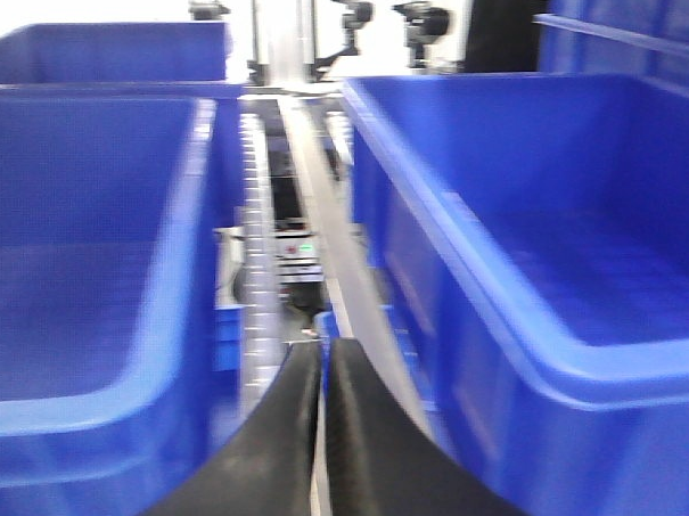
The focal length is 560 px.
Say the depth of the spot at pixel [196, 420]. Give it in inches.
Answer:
about 12.0 inches
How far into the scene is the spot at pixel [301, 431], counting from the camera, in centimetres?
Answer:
about 8.1 centimetres
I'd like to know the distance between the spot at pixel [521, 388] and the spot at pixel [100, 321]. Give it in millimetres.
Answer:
about 376 millimetres
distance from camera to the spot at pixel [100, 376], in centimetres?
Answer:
about 42.6 centimetres
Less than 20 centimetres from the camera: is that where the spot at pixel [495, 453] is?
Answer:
no
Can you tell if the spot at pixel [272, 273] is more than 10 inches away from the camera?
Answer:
yes
